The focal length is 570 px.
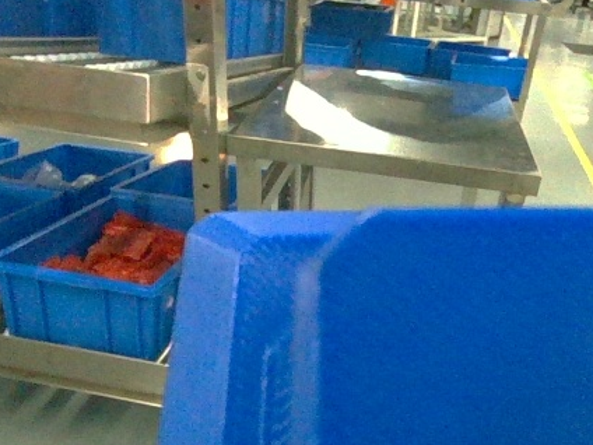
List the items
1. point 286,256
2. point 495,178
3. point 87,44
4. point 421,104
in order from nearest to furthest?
point 286,256, point 495,178, point 421,104, point 87,44

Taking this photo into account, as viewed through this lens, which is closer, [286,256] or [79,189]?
[286,256]

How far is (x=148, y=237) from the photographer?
4.795 feet

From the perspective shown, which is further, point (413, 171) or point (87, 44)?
point (87, 44)

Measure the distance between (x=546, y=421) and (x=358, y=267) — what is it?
0.086 feet

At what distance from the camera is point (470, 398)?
5.9cm

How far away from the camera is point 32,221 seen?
1451mm

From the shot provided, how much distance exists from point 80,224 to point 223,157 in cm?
56.8

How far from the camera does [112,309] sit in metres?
1.11

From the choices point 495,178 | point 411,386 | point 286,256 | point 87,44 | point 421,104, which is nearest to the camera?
point 411,386

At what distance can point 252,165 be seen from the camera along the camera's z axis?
3.429ft

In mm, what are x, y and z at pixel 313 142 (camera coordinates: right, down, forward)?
(32, -141, 1007)

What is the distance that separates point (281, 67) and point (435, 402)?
58.99 inches

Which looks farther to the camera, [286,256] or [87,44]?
[87,44]

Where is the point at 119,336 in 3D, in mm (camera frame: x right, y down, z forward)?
(-348, 227, 1134)

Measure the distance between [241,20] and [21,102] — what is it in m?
0.59

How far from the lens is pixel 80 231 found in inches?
55.43

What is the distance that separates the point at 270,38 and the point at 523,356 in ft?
5.15

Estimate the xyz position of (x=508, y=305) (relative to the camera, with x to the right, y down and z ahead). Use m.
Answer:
(0.024, 0.009, 0.061)

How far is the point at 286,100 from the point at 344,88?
0.620ft

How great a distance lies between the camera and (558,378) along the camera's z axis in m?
0.06

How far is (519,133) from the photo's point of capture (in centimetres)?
111.8

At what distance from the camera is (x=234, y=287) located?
0.08 metres
